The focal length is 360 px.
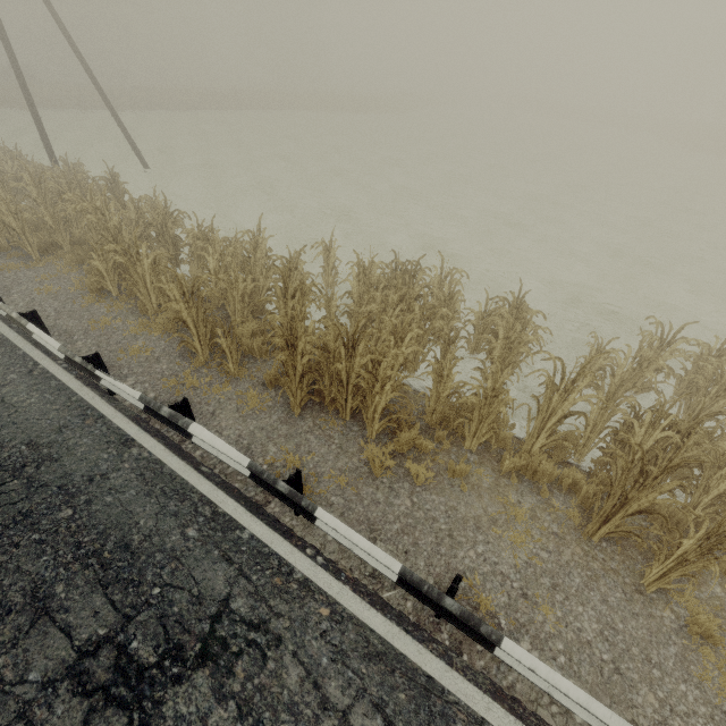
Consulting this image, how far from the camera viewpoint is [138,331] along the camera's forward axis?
7664 millimetres

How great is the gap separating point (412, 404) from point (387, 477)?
65.2 inches

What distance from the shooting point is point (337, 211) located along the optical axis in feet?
54.5

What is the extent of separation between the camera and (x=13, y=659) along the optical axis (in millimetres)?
3314

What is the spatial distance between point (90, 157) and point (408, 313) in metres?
25.9

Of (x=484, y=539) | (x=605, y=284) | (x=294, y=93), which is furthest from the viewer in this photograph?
(x=294, y=93)

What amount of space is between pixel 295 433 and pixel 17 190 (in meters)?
16.0

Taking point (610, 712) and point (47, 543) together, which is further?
point (47, 543)

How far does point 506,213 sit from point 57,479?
19614mm

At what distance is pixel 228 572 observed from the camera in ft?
13.3

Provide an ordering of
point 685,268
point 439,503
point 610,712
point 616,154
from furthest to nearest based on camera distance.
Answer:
point 616,154
point 685,268
point 439,503
point 610,712

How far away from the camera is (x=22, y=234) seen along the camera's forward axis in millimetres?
9453

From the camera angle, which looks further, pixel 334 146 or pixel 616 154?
pixel 616 154

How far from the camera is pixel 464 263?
1291 centimetres

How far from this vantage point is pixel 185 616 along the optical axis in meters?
3.68

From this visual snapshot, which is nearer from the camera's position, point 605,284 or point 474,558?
point 474,558
